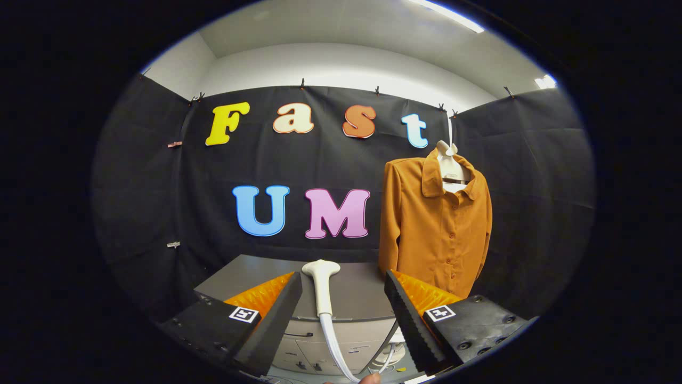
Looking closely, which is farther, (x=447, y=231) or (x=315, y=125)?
(x=315, y=125)

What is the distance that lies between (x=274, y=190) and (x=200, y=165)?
0.56m

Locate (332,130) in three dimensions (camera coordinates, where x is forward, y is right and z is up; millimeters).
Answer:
(967, -73, 465)

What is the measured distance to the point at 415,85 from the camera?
1108 millimetres

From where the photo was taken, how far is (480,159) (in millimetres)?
906

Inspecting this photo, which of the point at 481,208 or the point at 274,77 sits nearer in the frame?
the point at 481,208

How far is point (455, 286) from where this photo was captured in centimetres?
44.6

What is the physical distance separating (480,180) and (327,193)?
758 millimetres

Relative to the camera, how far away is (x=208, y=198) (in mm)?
820

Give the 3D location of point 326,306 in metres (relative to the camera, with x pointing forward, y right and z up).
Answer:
(0.313, -0.040, -0.270)

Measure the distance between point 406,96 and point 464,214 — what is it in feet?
3.86

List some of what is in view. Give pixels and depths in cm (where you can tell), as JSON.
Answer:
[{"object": "ceiling", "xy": [344, 25]}, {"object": "desk", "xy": [357, 288], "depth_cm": 43.0}]

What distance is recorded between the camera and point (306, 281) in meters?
0.46

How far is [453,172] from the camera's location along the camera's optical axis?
0.49 metres

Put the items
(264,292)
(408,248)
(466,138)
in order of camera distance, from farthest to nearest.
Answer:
(466,138), (408,248), (264,292)

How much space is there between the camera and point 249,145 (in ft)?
2.84

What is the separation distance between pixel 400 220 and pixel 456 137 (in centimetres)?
121.9

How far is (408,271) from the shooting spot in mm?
445
